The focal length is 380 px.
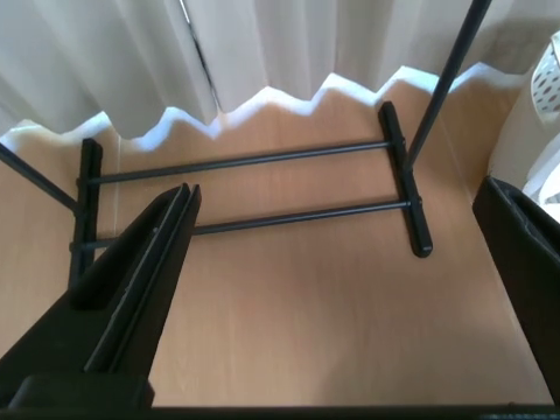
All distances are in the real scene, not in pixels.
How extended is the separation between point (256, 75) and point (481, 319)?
0.75 meters

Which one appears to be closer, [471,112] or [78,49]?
[78,49]

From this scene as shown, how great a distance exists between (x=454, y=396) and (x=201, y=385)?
49.6 centimetres

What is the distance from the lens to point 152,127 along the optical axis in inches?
39.88

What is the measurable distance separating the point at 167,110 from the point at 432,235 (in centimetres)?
74.4

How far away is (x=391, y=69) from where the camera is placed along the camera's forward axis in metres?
0.97

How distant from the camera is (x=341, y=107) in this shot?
1.02 metres

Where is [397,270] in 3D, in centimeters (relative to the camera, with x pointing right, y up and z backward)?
(25.9, -13.2, -83.0)

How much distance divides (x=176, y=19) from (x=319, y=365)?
0.71 meters

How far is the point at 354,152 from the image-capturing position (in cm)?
96.0

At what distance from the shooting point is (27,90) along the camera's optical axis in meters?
0.88

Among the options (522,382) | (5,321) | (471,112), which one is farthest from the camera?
(471,112)

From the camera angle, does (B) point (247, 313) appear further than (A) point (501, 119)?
No

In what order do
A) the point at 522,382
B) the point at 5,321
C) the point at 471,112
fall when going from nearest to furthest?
the point at 522,382 → the point at 5,321 → the point at 471,112

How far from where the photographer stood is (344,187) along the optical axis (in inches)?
36.28

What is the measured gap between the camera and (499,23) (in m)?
0.88

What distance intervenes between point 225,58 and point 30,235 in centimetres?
61.5

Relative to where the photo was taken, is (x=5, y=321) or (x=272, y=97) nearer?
(x=5, y=321)

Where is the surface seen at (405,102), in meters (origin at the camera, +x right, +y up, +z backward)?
(0.341, 0.294, -1.017)

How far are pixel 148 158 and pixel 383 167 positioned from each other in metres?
0.59

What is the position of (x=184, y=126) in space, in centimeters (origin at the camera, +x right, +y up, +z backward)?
(-24.8, 22.1, -103.5)

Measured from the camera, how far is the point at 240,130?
3.342ft

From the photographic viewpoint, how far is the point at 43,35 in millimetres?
770
